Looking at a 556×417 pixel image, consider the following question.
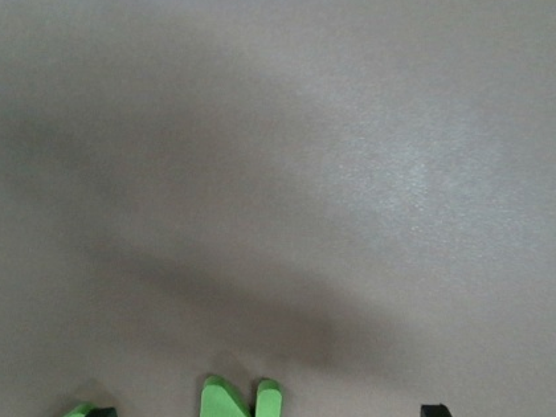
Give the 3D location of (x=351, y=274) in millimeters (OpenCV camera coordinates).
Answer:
(27, 24, 186)

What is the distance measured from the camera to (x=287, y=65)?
0.176 m

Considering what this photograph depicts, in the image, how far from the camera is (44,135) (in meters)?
0.178

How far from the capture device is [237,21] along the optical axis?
6.86 inches

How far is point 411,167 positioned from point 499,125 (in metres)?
0.035

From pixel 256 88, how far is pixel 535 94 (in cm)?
9.9

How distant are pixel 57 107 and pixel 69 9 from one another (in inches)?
1.26

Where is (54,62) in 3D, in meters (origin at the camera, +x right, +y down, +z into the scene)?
(-0.074, -0.048, 0.175)

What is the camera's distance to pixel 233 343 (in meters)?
0.189

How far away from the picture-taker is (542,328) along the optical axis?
7.49 inches

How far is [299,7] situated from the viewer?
174mm

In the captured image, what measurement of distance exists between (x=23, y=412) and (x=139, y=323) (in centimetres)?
5.6

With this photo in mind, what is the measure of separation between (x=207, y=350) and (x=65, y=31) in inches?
4.73

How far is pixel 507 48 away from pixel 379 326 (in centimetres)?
11.0

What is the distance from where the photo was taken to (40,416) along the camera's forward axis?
0.629 feet

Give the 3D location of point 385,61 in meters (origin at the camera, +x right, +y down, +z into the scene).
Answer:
(0.037, -0.050, 0.176)

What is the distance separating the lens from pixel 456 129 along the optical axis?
18.0 cm

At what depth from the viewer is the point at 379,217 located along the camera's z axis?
18.4cm
